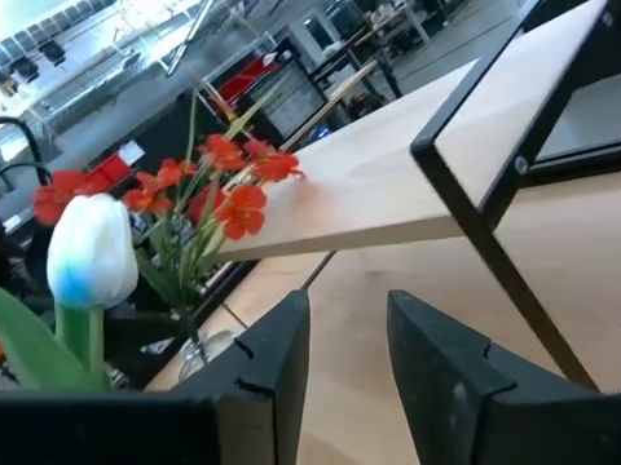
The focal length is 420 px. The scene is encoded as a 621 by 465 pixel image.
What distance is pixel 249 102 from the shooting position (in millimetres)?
2642

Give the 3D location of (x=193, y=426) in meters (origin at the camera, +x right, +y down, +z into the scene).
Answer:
(-0.010, 0.017, 0.036)

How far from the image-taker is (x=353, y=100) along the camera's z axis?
3.446 m

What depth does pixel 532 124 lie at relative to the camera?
0.179 m

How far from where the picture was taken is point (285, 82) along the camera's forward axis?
2.721m

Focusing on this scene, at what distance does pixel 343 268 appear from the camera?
1.801ft

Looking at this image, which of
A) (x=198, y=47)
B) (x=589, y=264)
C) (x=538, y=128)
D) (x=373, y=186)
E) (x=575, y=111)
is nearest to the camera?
(x=538, y=128)

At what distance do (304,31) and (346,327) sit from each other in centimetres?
465.4

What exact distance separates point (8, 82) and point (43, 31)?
2.011 feet

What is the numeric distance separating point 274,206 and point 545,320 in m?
0.253

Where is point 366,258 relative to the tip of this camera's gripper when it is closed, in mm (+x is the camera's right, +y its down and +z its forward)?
(61, 14, 418)

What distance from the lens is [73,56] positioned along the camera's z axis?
378.5 centimetres

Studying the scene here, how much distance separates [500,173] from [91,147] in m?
4.516

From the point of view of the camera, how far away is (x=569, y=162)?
37.4 cm

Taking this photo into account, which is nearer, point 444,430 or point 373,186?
point 444,430

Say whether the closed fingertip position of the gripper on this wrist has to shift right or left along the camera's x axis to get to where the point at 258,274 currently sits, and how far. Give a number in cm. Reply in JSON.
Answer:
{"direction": "left", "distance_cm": 10.4}

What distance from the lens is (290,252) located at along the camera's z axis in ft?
0.908

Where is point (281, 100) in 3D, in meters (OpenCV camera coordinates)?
(-0.188, -0.853, 2.698)

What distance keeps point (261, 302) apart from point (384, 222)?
465mm

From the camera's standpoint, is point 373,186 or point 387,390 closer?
point 373,186

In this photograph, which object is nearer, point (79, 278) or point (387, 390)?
point (79, 278)

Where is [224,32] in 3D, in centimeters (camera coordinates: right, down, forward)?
(-93.5, -216.9, 452.9)

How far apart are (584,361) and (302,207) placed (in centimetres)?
20.4

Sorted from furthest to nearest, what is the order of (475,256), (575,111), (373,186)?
1. (575,111)
2. (475,256)
3. (373,186)

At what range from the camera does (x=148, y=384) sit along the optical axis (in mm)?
685

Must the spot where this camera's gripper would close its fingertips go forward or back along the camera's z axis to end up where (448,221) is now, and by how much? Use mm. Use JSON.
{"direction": "forward", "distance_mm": 56}

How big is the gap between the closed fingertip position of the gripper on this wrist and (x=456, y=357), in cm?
4.3
